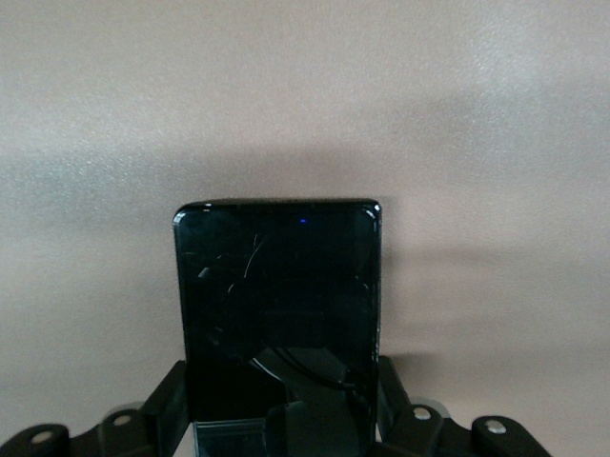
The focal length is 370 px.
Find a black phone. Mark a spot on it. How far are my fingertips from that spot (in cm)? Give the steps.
Where the fingertips would meet: pixel (284, 372), depth ≈ 16.4 cm
Black phone: pixel (278, 276), depth ≈ 12.8 cm
Forward = object depth − fingertip depth = 12.8 − 16.4 = -3.6 cm
Right of the fingertips ≈ 0.0 cm
Down from the fingertips ≈ -4.7 cm
Straight-line distance = √(forward² + right² + down²) = √((-3.6)² + 0.0² + (-4.7)²) = 5.9 cm
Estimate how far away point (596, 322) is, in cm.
13.9
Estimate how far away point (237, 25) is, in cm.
12.1
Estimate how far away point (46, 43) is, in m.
0.124
